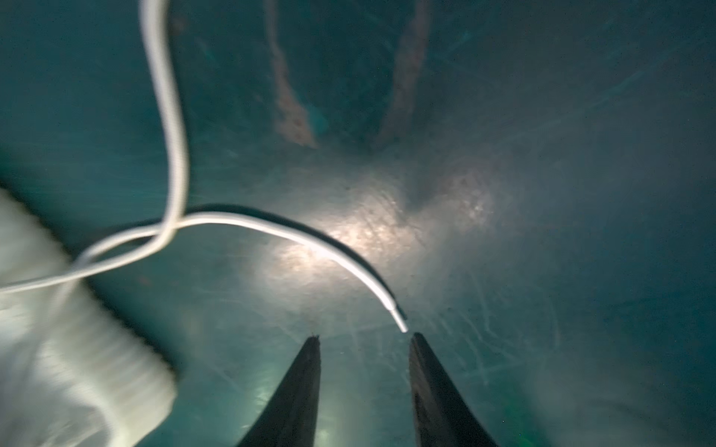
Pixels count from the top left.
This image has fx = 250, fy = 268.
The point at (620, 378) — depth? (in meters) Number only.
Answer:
0.158
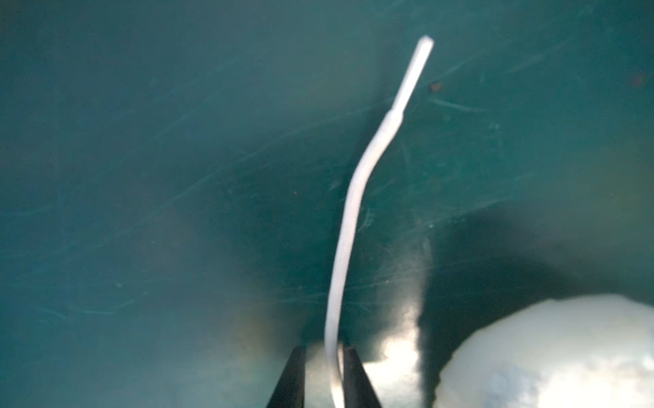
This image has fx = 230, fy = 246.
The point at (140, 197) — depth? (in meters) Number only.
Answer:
0.093
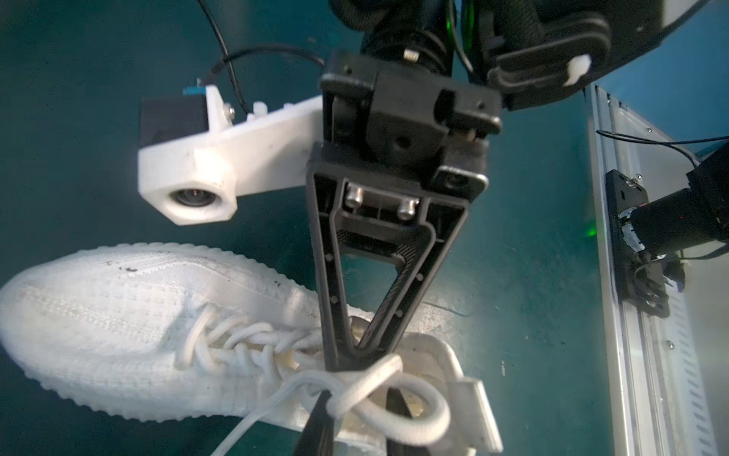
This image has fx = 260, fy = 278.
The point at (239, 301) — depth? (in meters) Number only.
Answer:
0.150
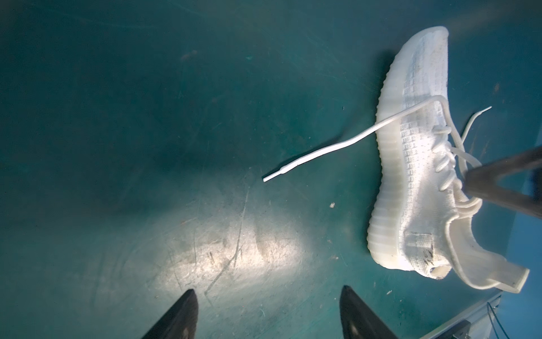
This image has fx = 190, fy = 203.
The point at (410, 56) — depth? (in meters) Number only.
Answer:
0.181
